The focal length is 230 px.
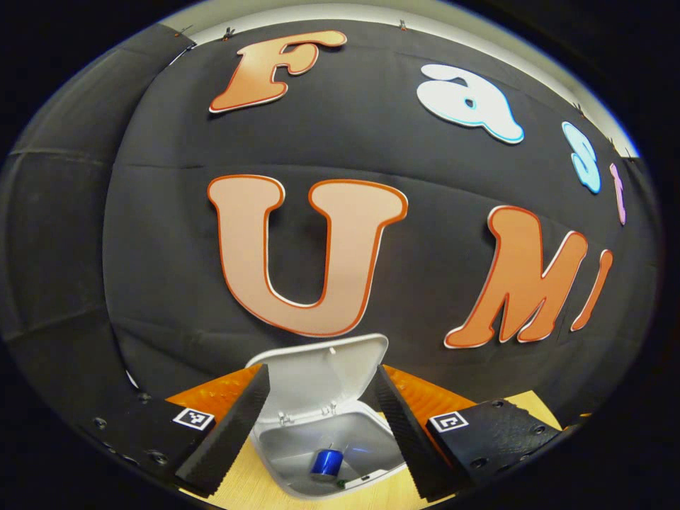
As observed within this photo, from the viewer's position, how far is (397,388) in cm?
10.2

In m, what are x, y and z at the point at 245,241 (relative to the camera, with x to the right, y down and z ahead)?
(-0.137, -0.023, 0.309)

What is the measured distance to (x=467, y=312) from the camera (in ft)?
1.048

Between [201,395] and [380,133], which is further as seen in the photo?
[380,133]

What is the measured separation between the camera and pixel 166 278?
0.329 metres

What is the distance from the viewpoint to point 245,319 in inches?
13.58

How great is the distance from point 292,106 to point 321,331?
1.310 feet

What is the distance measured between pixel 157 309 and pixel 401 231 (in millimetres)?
478

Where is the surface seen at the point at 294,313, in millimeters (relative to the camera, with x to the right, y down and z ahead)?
(-69, 102, 331)

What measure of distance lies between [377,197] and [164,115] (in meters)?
0.463

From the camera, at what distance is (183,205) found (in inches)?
12.29

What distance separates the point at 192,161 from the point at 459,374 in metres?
0.685

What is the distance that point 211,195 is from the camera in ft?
0.973

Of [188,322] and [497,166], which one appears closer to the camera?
[497,166]

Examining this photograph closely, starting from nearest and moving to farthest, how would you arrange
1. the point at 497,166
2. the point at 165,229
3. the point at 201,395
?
the point at 201,395, the point at 497,166, the point at 165,229

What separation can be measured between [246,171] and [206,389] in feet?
1.025

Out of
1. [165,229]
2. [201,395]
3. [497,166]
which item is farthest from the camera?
[165,229]

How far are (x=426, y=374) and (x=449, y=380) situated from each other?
3.02 inches

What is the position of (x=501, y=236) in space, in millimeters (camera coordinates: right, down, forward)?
(240, -32, 274)

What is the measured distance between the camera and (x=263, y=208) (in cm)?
29.9

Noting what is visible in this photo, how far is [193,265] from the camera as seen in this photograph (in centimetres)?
33.0

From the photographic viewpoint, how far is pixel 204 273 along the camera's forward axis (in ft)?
1.085

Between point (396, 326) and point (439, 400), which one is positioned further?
point (396, 326)
